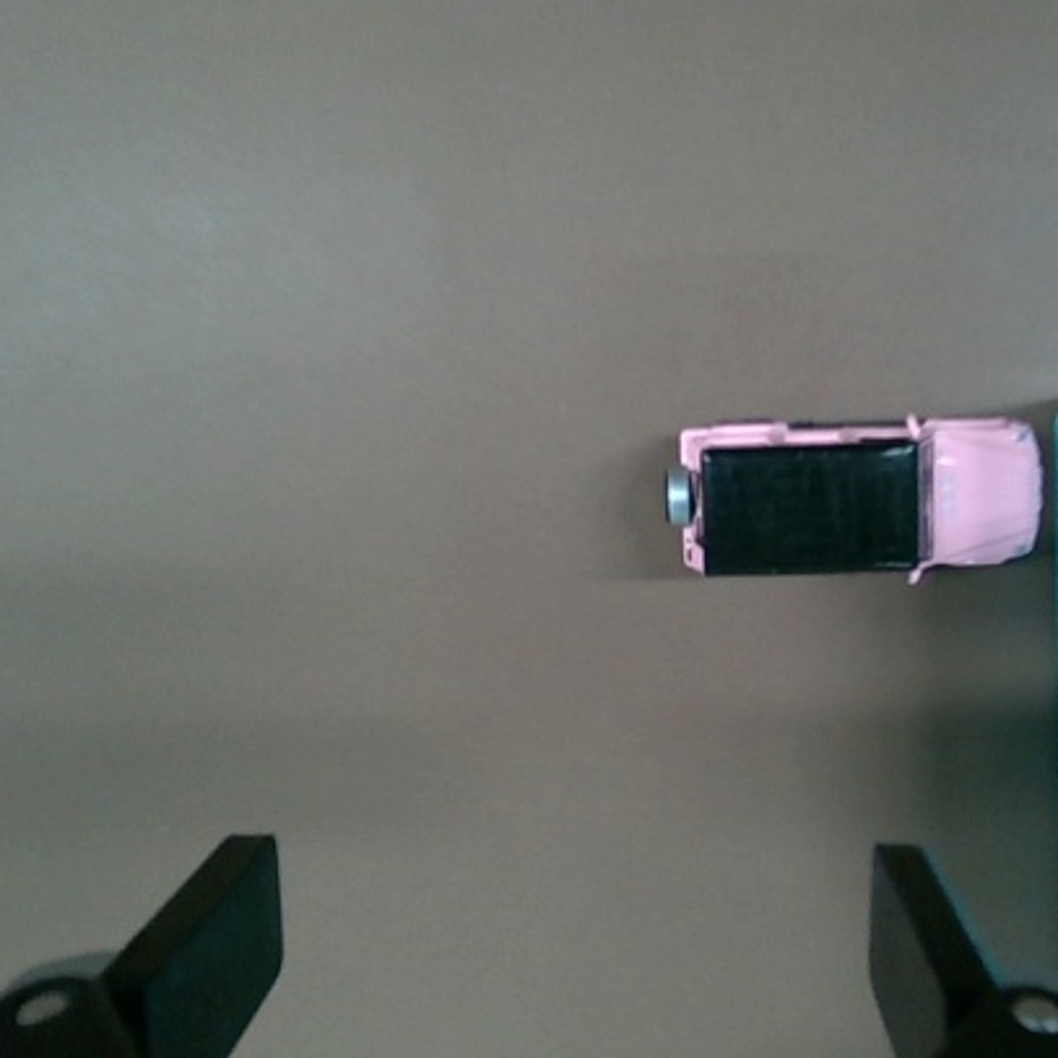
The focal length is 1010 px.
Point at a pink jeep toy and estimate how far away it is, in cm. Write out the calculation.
Location: (918, 492)
Edges: (666, 499), (1041, 499)
Size in pixels = 1041 − 666 = 375 px
True size ≈ 10.0 cm
Distance from the camera = focal length × true size / size in pixels = 1010 × 10.0 / 375 = 26.9 cm
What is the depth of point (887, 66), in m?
0.266
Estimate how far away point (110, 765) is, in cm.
31.2
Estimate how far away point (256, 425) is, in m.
0.291
